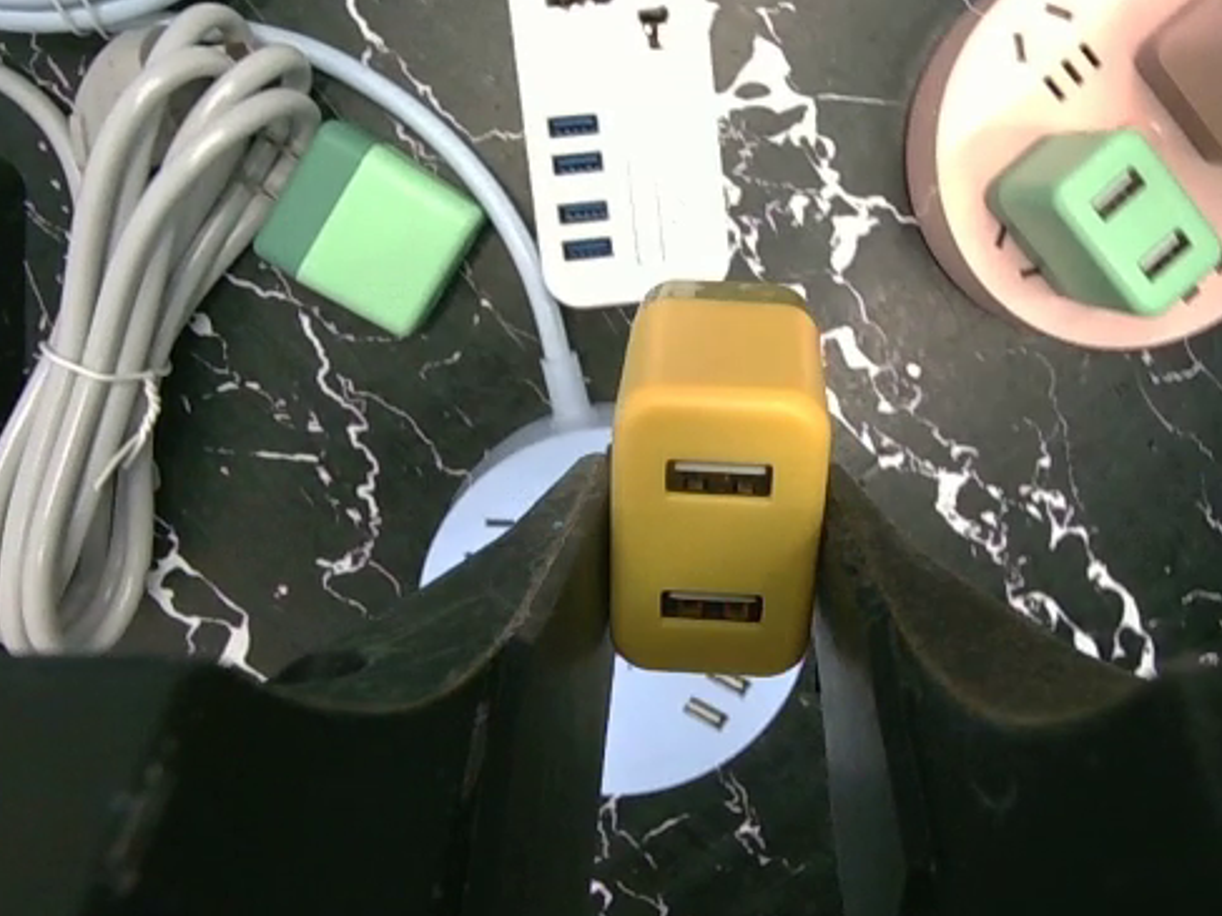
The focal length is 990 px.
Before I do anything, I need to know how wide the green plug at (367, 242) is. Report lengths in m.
approximately 0.046 m
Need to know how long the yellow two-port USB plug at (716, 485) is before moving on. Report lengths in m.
approximately 0.052 m
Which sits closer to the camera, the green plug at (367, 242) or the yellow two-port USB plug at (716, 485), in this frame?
the yellow two-port USB plug
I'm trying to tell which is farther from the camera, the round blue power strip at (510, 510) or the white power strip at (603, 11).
the white power strip
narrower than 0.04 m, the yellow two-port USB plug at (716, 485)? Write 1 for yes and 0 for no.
1
